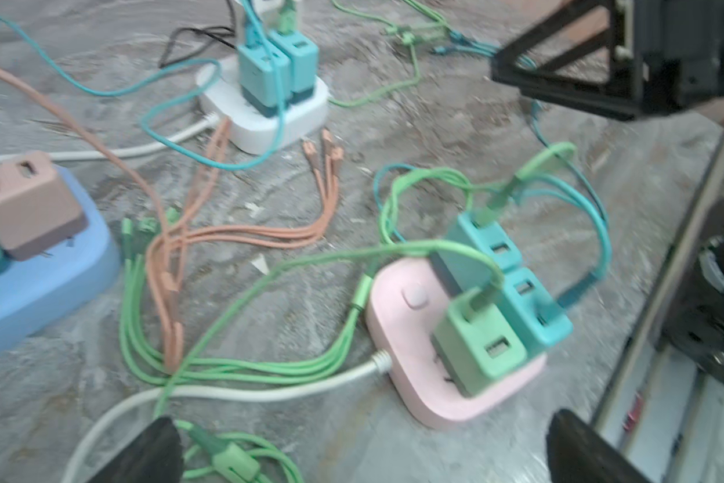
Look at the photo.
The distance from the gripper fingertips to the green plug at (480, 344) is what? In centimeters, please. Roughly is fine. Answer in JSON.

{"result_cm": 11}

